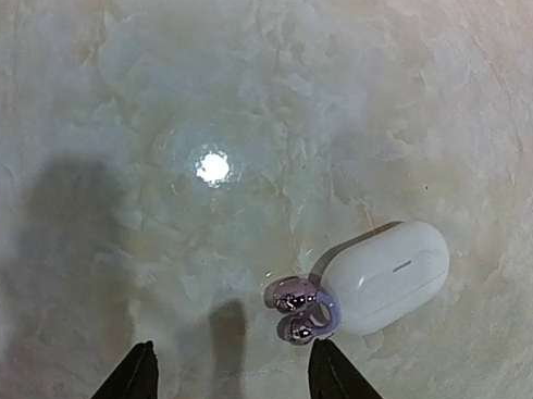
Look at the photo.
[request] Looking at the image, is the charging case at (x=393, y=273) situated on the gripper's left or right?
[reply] right
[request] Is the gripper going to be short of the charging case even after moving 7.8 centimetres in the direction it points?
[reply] no
